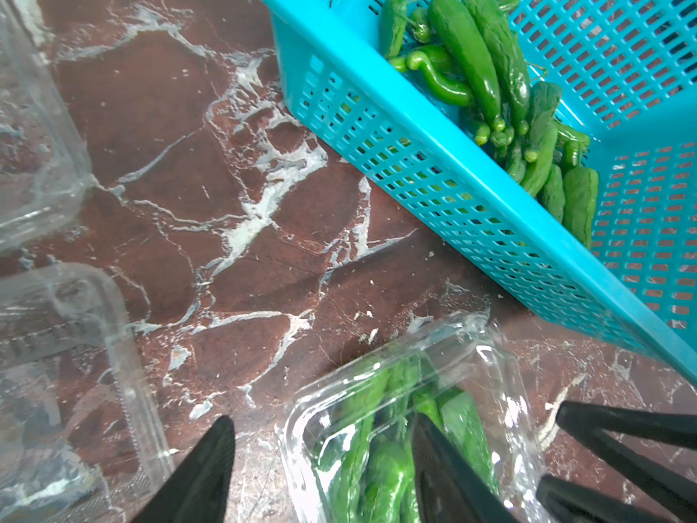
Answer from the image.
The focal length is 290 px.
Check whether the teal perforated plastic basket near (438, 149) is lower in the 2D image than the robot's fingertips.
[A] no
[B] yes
[A] no

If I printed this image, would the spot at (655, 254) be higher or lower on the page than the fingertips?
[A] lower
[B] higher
[B] higher

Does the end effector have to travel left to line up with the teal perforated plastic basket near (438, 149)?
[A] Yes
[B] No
[B] No

